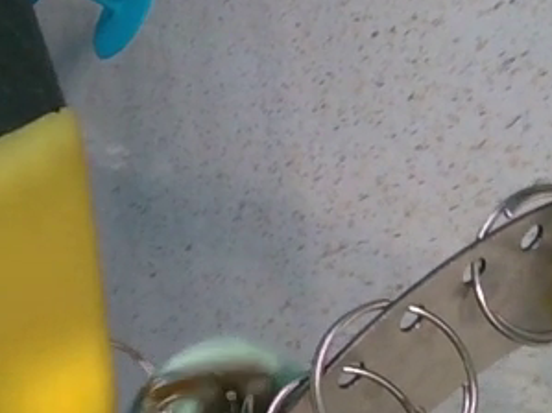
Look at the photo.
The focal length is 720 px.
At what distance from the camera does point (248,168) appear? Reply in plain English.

From where the picture was taken, point (248,168) is about 14.7 in away.

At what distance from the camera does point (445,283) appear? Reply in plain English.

From where the picture was taken, point (445,283) is about 4.4 in away.

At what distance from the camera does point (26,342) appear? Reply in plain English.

From where the picture was taken, point (26,342) is about 2.8 in away.

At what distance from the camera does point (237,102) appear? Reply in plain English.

From where the picture was taken, point (237,102) is about 15.9 in away.

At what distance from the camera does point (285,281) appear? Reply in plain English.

From where the picture was taken, point (285,281) is about 12.8 in away.

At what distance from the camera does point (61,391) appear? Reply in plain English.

From where the picture was taken, point (61,391) is about 3.0 in away.

